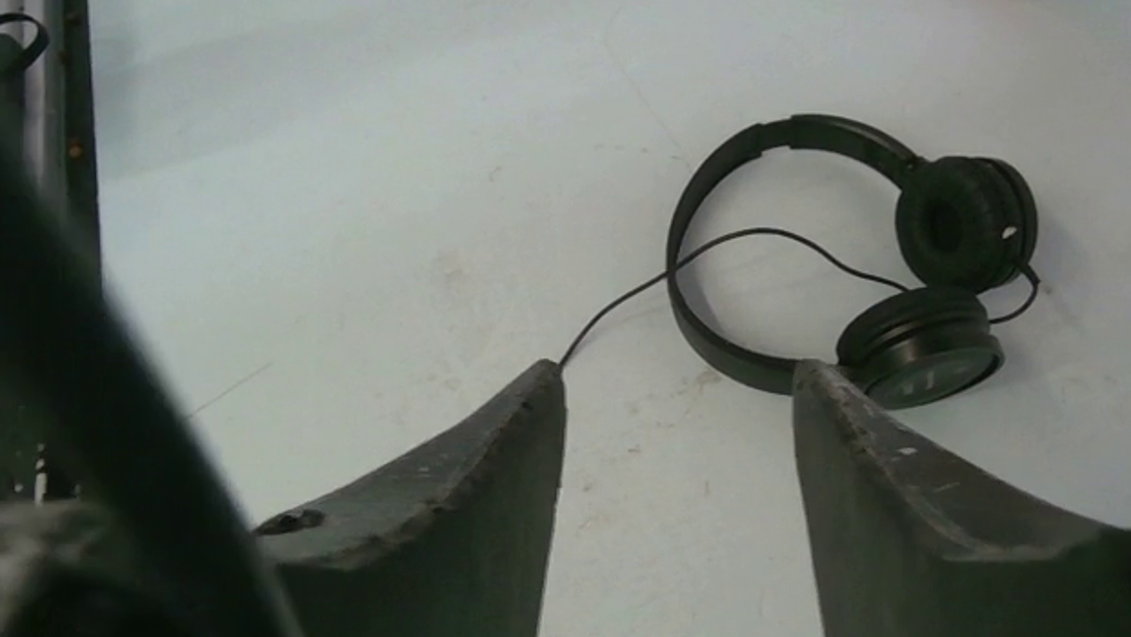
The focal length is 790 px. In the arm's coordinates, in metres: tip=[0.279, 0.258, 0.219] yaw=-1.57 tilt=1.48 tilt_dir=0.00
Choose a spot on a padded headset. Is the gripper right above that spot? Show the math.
Padded headset: pixel (920, 350)
Spot straight below the gripper: (659, 609)
Gap right in the image ~ 0.107 m
Gap up in the image ~ 0.090 m
Image right, in the arm's axes = (cos(yaw), sin(yaw)) = (cos(-1.57), sin(-1.57)) = (0.001, -1.000)
Image up, in the arm's axes = (-sin(yaw), cos(yaw)) = (1.000, 0.001)
Move = gap right * image right + gap up * image up = 0.107 * (0.001, -1.000) + 0.090 * (1.000, 0.001) = (0.090, -0.107) m
Target = tip + move = (0.279, 0.258) + (0.090, -0.107) = (0.369, 0.151) m
Length of the move = sqrt(0.090**2 + (-0.107)**2) = 0.140 m
Lined up (within 0.02 m)? 0.140 >= 0.02, so no
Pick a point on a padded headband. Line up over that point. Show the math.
Padded headband: pixel (830, 135)
Spot straight below the gripper: (659, 609)
Gap right in the image ~ 0.092 m
Gap up in the image ~ 0.247 m
Image right, in the arm's axes = (cos(yaw), sin(yaw)) = (cos(-1.57), sin(-1.57)) = (0.001, -1.000)
Image up, in the arm's axes = (-sin(yaw), cos(yaw)) = (1.000, 0.001)
Move = gap right * image right + gap up * image up = 0.092 * (0.001, -1.000) + 0.247 * (1.000, 0.001) = (0.247, -0.092) m
Target = tip + move = (0.279, 0.258) + (0.247, -0.092) = (0.526, 0.166) m
Length of the move = sqrt(0.247**2 + (-0.092)**2) = 0.264 m
Lined up before moving (within 0.02 m)? 0.264 >= 0.02, so no
